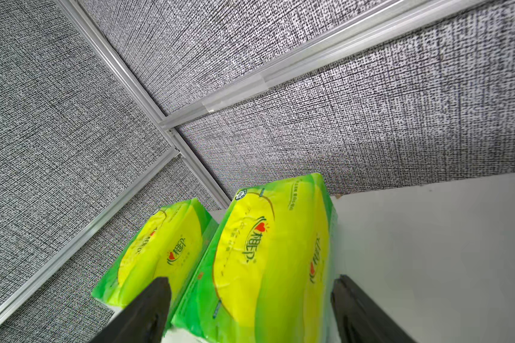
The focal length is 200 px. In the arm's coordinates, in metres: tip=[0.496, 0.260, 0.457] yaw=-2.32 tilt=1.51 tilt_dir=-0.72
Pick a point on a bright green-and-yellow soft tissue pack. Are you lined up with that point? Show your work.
Bright green-and-yellow soft tissue pack: at (253, 305)
Where the gripper would land if lowered straight down: (282, 325)
Gap right in the picture ≈ -0.015 m
Gap up in the picture ≈ 0.012 m
Picture right, in the arm's axes = (cos(yaw), sin(yaw)) = (cos(-2.32), sin(-2.32)) = (-0.681, -0.732)
Picture up, in the arm's axes = (-sin(yaw), cos(yaw)) = (0.732, -0.681)
Move = gap right × picture right + gap up × picture up = -0.015 × (-0.681, -0.732) + 0.012 × (0.732, -0.681) = (0.019, 0.003) m
Target = tip + move = (0.496, 0.260) + (0.019, 0.003) = (0.515, 0.263) m
Length of the move = √(0.019² + 0.003²) = 0.019 m
Lined up (within 0.02 m)? 0.019 < 0.02, so yes
